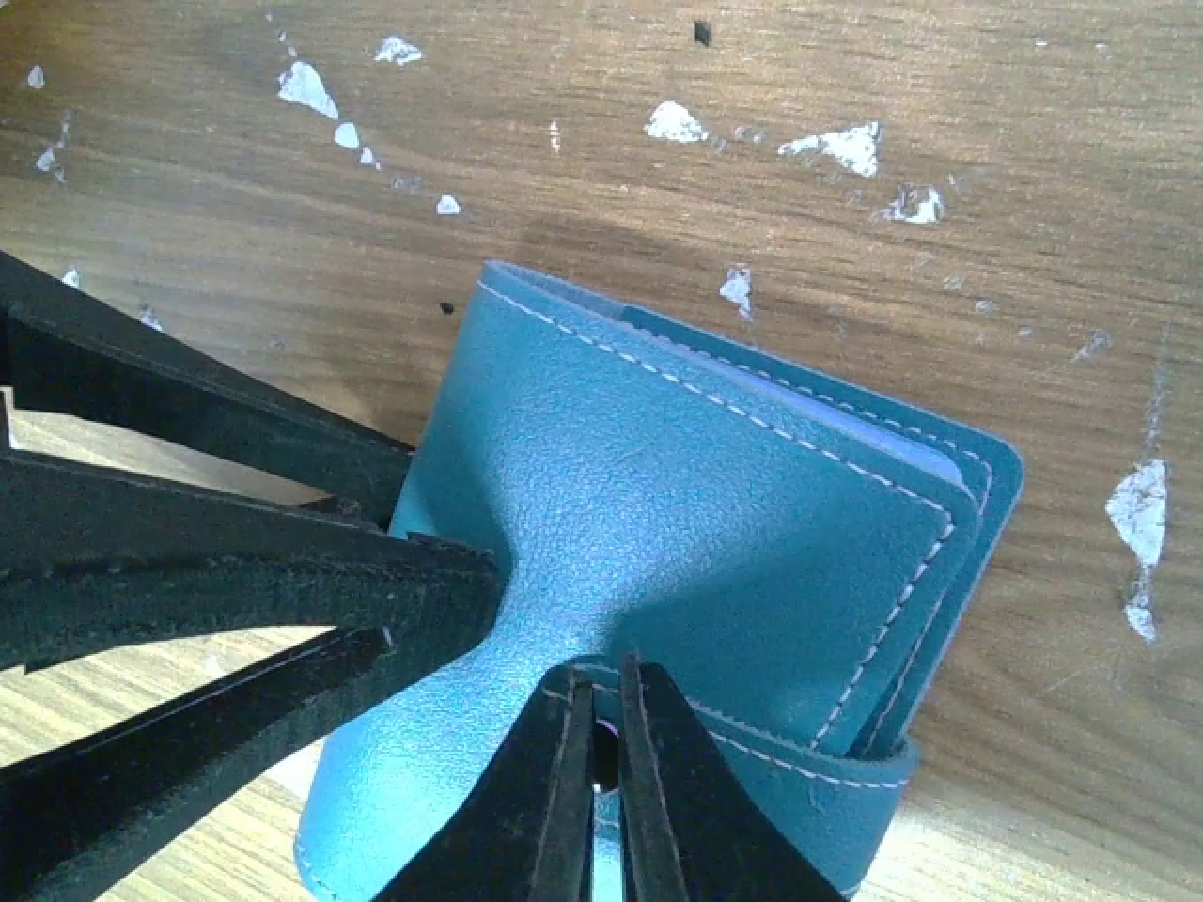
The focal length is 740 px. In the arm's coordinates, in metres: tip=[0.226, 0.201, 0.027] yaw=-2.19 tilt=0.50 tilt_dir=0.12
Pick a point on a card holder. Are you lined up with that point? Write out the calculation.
Card holder: at (696, 502)
Where the gripper would land: (608, 706)
Gap right in the picture: about 0.010 m
Gap up in the picture: about 0.027 m
Picture right, in the arm's axes = (cos(yaw), sin(yaw)) = (cos(-2.19), sin(-2.19)) = (-0.580, -0.814)
Picture up, in the arm's axes = (-sin(yaw), cos(yaw)) = (0.814, -0.580)
Move = gap right * picture right + gap up * picture up = 0.010 * (-0.580, -0.814) + 0.027 * (0.814, -0.580) = (0.016, -0.024) m
Target = tip + move = (0.226, 0.201) + (0.016, -0.024) = (0.242, 0.177) m
Length of the move = sqrt(0.016^2 + (-0.024)^2) = 0.029 m
Lined up (within 0.02 m)? 0.029 >= 0.02, so no
